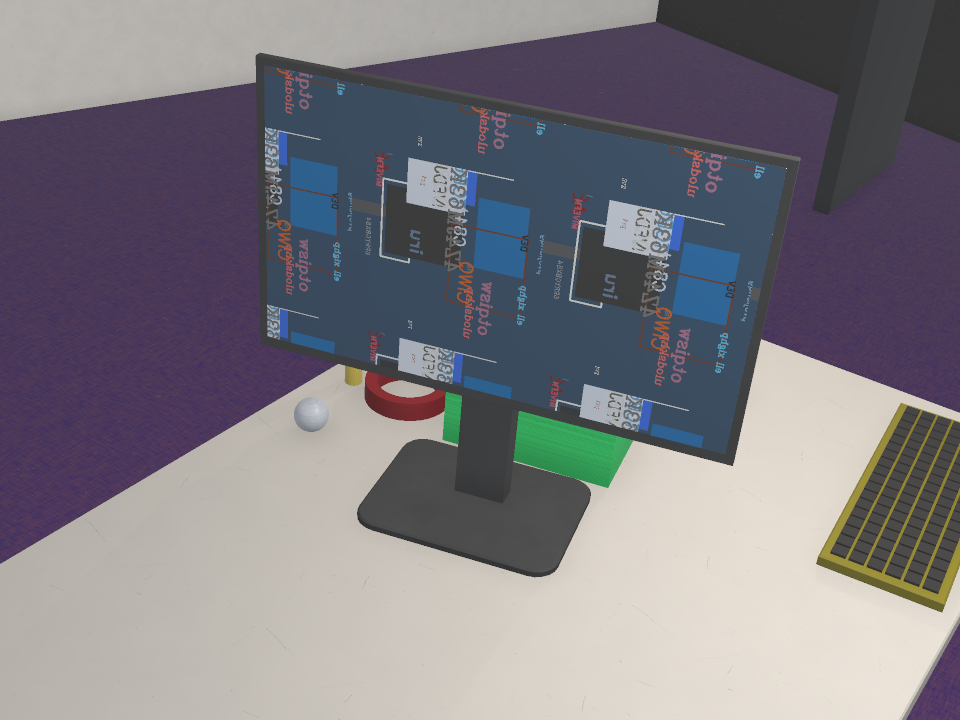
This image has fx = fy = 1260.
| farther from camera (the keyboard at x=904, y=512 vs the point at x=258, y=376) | the point at x=258, y=376 |
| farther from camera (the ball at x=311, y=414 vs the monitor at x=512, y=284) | the ball |
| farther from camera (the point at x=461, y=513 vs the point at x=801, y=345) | the point at x=801, y=345 |
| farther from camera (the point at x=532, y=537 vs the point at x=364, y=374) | the point at x=364, y=374 |
